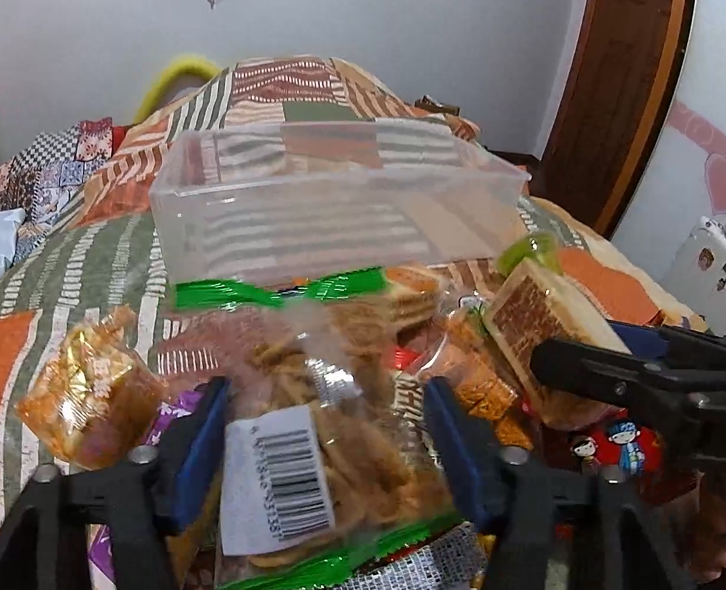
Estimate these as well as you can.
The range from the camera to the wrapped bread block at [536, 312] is 141 millimeters.
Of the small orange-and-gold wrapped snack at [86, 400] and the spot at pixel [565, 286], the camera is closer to the small orange-and-gold wrapped snack at [86, 400].
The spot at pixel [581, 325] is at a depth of 124 millimeters.
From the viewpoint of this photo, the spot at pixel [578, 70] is 1592 millimeters away.
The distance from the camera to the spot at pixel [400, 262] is 252 millimeters.
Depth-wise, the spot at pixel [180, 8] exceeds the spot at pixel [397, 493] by 846 millimeters.
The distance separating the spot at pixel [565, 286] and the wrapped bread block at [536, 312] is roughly 21 millimeters.
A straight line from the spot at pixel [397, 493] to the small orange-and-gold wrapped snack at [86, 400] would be 100 millimeters long.
